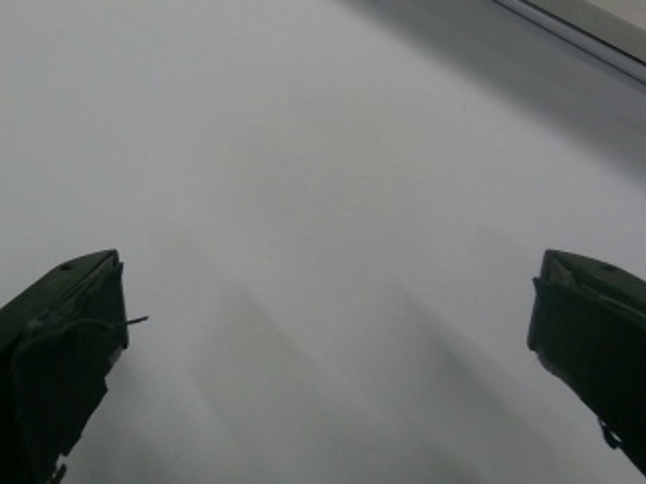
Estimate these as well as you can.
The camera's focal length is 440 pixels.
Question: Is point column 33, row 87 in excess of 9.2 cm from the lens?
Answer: yes

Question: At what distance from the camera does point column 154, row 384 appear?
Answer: around 11 cm

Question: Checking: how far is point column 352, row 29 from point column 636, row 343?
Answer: around 16 cm

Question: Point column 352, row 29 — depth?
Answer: around 18 cm

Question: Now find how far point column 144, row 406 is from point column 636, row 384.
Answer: around 11 cm

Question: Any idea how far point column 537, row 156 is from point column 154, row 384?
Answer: around 14 cm

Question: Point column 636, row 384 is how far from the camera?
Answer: around 7 cm

